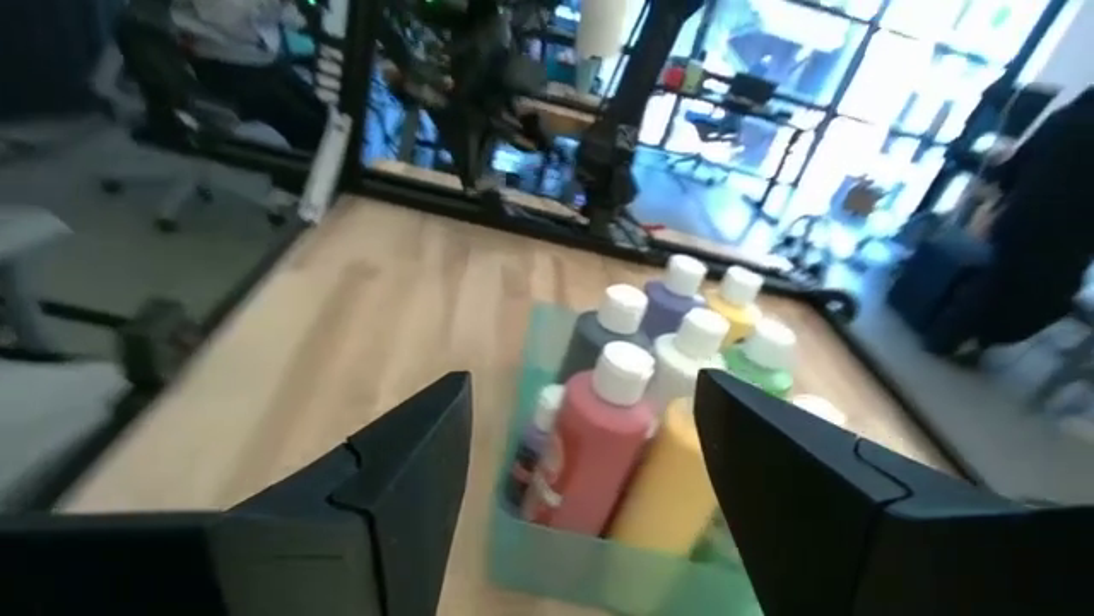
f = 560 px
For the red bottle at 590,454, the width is 4.7 centimetres.
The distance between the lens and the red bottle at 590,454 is 28.8 centimetres.
